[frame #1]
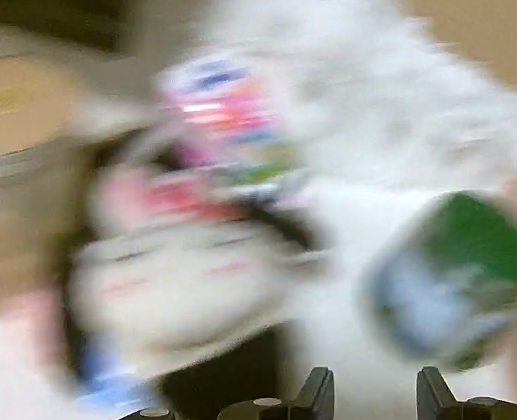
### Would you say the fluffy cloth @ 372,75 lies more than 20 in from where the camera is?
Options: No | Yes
No

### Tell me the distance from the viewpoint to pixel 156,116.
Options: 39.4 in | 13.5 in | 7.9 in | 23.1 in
13.5 in

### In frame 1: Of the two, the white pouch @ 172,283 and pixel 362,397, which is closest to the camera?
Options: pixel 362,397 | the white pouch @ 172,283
the white pouch @ 172,283

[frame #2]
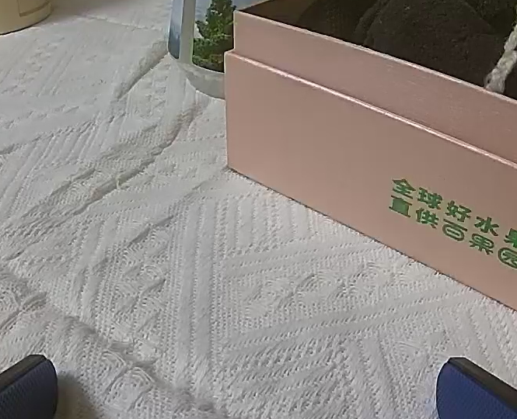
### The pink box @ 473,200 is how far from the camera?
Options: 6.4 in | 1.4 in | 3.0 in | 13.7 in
6.4 in

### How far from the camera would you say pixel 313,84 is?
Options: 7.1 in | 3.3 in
7.1 in

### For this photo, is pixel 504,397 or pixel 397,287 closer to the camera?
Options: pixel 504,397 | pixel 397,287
pixel 504,397

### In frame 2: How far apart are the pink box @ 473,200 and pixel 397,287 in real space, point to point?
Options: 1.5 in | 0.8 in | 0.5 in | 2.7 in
1.5 in

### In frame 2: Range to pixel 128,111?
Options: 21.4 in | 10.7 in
10.7 in

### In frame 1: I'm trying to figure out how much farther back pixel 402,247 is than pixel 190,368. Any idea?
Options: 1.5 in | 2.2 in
2.2 in

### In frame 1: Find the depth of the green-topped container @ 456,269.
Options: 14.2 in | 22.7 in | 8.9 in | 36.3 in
8.9 in

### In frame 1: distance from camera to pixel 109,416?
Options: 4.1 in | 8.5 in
8.5 in

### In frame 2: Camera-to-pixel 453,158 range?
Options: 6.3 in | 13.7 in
6.3 in

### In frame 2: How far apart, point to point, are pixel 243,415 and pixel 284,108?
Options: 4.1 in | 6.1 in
4.1 in

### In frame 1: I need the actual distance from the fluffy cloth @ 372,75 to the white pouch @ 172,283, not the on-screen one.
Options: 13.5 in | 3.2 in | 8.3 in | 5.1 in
8.3 in

